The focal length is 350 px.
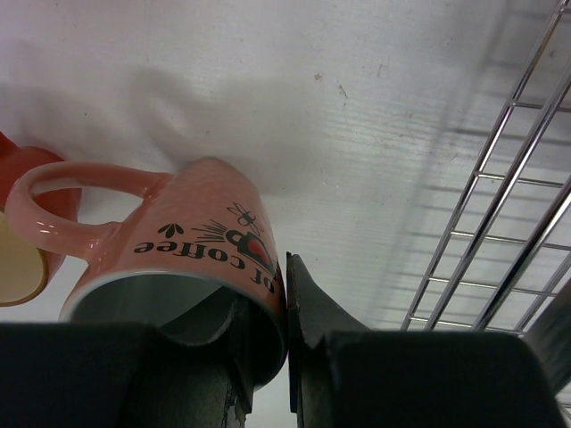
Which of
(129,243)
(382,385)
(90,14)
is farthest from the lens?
(90,14)

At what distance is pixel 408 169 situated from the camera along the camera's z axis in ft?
0.55

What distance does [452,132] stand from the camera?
0.16 metres

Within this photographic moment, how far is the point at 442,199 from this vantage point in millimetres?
177

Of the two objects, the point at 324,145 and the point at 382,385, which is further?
the point at 324,145

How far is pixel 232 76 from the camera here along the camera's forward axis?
146 mm

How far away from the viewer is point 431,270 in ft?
0.64

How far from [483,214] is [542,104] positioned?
5.8cm

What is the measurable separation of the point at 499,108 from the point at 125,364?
0.17 meters

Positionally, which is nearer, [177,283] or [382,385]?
[382,385]

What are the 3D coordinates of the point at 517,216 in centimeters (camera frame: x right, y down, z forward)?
(12.0, 0.0, 18.1)

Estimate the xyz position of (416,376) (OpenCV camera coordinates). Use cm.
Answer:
(1.2, 1.5, 3.3)

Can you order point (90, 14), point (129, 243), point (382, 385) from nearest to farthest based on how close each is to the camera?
point (382, 385) → point (129, 243) → point (90, 14)

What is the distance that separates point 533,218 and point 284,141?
138 millimetres

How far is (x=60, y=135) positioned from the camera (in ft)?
0.53

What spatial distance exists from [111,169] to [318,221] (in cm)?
10.2

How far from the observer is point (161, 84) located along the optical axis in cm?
14.8

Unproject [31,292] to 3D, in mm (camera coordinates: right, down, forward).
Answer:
(-110, 32, 146)

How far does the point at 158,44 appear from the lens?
0.457 feet

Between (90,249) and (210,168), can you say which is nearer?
(90,249)

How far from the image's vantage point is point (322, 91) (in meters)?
0.15

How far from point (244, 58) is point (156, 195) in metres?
0.07
